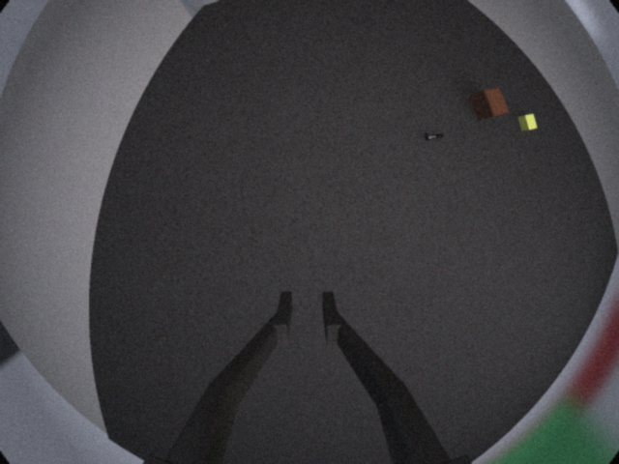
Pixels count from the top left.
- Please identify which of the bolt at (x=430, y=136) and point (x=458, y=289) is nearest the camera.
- the bolt at (x=430, y=136)
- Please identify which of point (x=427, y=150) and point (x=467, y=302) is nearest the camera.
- point (x=427, y=150)
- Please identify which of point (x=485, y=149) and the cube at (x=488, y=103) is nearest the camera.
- the cube at (x=488, y=103)
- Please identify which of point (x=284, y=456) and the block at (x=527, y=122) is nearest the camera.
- the block at (x=527, y=122)
